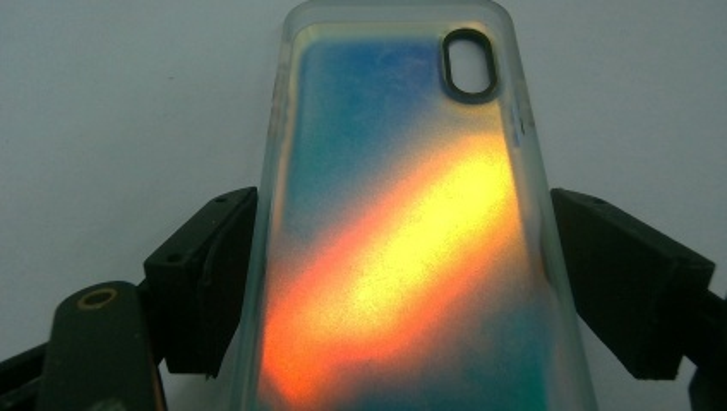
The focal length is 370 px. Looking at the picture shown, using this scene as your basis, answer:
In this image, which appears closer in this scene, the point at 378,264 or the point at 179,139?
the point at 378,264

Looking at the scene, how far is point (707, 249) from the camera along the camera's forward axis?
10.5 cm

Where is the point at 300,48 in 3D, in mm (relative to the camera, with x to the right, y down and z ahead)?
(-19, -48, 113)

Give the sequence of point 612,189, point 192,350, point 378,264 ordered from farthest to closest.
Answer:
point 612,189 > point 378,264 > point 192,350

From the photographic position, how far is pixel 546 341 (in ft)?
0.270

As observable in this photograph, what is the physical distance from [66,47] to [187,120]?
0.187 feet

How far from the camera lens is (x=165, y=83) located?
12.5cm

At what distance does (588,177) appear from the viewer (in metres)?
0.113

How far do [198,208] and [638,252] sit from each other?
0.353 ft

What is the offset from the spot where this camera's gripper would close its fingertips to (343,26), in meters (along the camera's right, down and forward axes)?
(-0.016, -0.059, 0.006)

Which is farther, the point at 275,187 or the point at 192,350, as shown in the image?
the point at 275,187

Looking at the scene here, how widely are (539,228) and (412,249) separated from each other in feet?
0.103

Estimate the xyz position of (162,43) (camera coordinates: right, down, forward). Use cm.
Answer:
(-7.1, -5.8, 13.1)

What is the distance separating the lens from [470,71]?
0.357 feet

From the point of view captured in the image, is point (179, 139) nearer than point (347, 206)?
No

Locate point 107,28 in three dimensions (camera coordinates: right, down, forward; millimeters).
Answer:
(-93, -64, 133)

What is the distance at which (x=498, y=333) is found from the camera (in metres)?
0.082

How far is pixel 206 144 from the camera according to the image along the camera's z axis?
0.117 meters

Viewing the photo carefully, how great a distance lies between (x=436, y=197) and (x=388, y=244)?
0.017m

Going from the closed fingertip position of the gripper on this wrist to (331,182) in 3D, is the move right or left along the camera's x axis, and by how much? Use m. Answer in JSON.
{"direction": "left", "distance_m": 0.018}

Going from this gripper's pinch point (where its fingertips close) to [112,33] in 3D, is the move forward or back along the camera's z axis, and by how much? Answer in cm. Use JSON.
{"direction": "forward", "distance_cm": 2.1}

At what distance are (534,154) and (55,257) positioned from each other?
134 millimetres

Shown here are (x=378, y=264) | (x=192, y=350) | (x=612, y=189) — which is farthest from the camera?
(x=612, y=189)

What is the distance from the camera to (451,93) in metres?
0.104

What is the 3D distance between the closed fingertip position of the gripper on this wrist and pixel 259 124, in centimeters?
4.9

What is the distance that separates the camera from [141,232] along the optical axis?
10.6 centimetres
